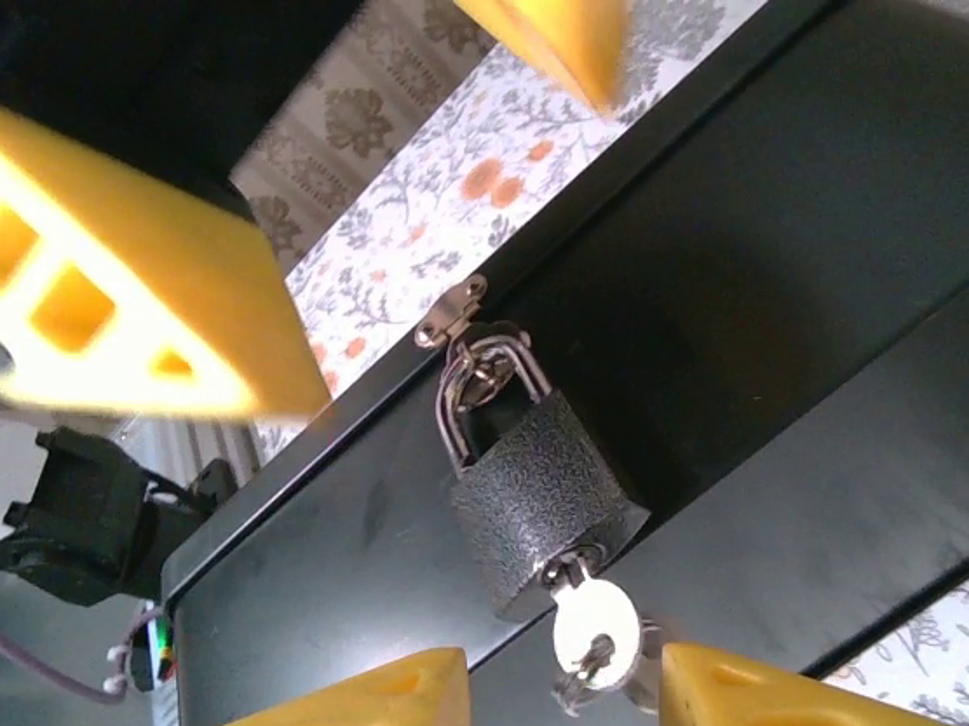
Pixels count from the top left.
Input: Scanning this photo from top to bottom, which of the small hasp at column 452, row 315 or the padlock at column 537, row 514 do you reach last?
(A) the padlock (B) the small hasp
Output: (A)
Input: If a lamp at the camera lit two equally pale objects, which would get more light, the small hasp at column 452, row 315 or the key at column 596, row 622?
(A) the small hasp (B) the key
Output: (B)
